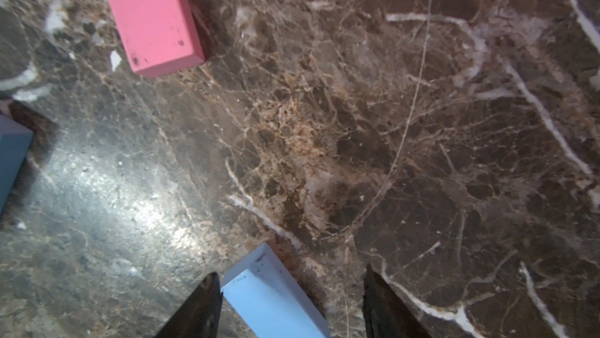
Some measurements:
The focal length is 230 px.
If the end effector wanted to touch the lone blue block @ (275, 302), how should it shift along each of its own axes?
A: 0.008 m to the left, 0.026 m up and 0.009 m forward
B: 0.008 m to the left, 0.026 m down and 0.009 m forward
B
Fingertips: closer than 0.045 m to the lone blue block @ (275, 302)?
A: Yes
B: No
A
